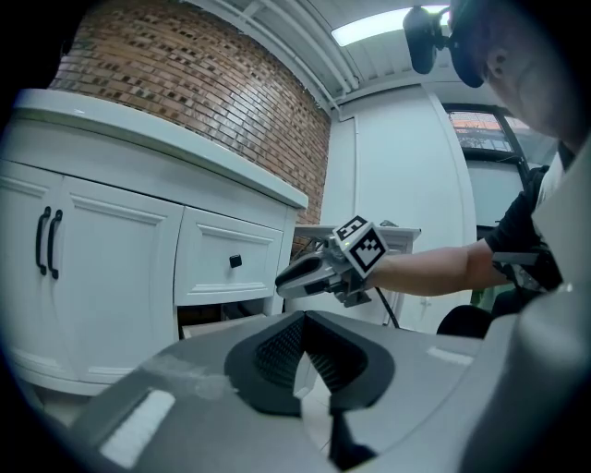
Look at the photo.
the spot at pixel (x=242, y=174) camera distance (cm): 30
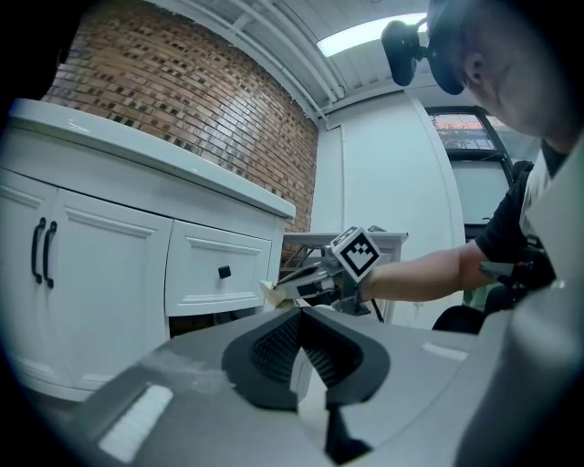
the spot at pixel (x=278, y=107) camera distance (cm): 104
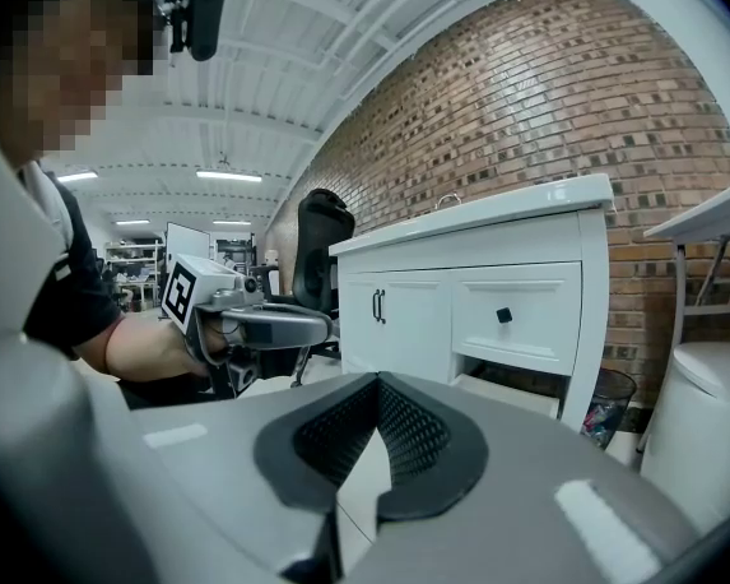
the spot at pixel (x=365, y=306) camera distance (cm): 81
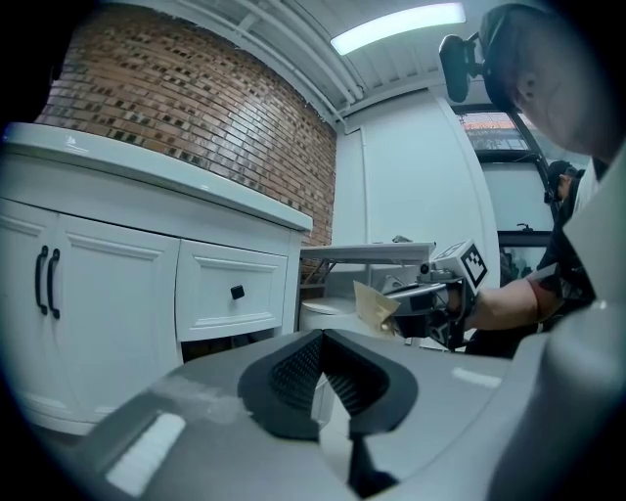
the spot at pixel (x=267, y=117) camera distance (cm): 85
